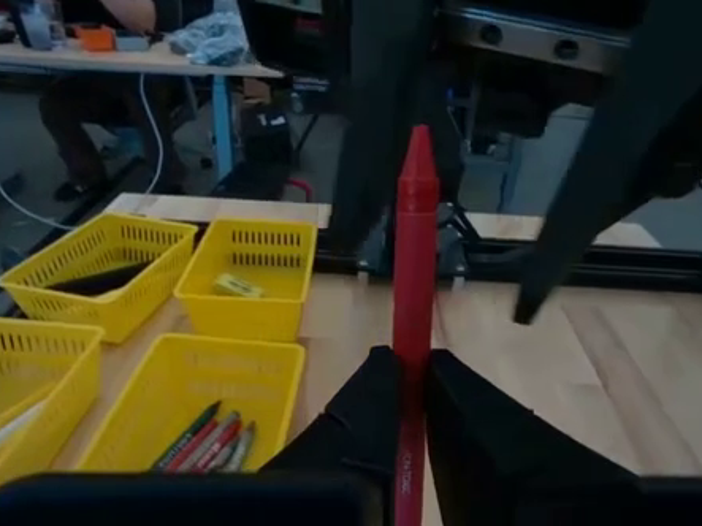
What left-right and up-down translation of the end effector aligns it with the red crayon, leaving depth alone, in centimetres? 0.3 to the left / 1.6 up
